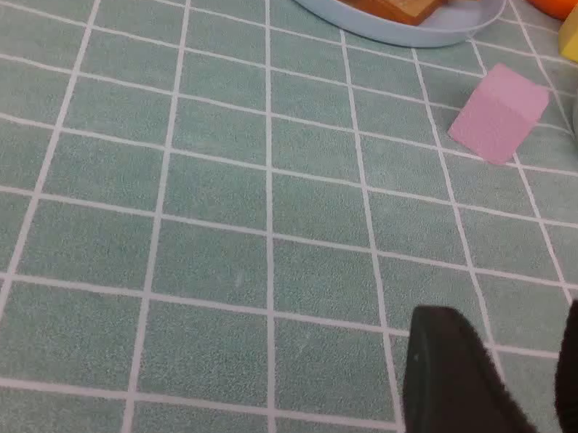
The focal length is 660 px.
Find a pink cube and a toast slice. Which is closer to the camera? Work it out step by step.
Pink cube: pixel (499, 115), depth ≈ 34.6 cm
Toast slice: pixel (399, 8), depth ≈ 40.2 cm
Comparison: 34.6 < 40.2
Closer: pink cube
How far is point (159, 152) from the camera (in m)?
0.301
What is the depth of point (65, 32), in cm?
34.1
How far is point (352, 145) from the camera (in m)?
0.346
